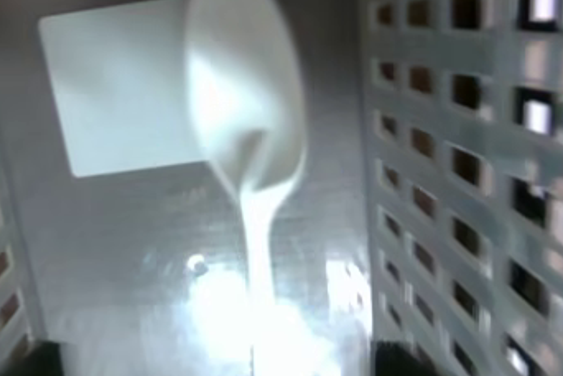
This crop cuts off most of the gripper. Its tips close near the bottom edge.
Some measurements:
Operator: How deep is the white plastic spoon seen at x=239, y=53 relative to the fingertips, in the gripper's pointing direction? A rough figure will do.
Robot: 7 cm.
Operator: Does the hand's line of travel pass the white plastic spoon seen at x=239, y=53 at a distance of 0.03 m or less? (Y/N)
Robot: N.
